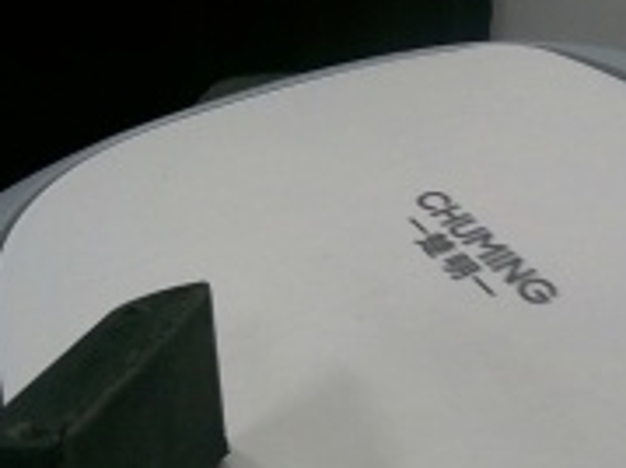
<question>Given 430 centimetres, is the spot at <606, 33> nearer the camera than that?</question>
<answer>Yes</answer>
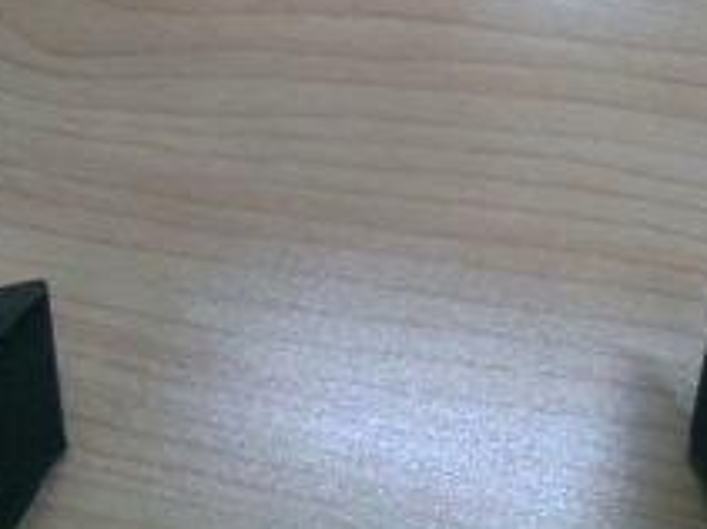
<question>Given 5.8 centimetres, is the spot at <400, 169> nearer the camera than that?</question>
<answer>No</answer>
